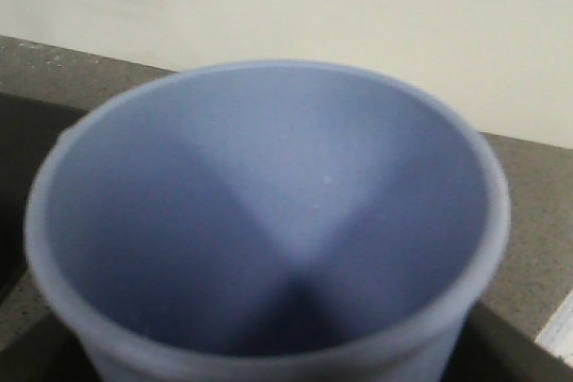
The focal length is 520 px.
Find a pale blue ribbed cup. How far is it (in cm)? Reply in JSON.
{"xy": [272, 216], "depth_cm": 13.1}
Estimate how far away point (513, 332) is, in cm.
8.5
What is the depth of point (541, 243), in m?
0.397
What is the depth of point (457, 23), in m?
0.451
